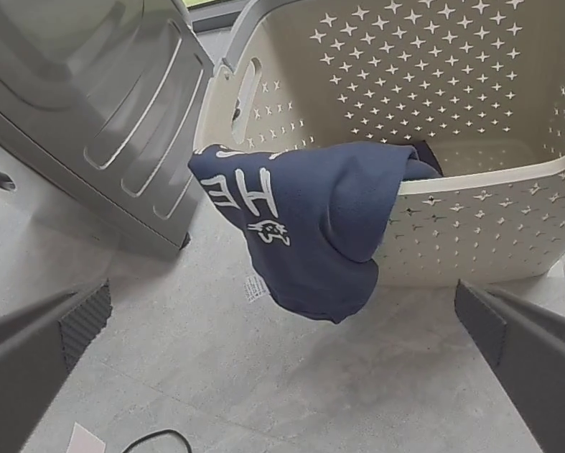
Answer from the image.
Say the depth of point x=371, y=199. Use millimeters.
250
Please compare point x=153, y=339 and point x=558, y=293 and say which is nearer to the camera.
point x=558, y=293
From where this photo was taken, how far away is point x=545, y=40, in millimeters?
336
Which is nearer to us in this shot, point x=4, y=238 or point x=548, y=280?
point x=548, y=280
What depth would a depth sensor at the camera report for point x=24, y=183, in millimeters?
506
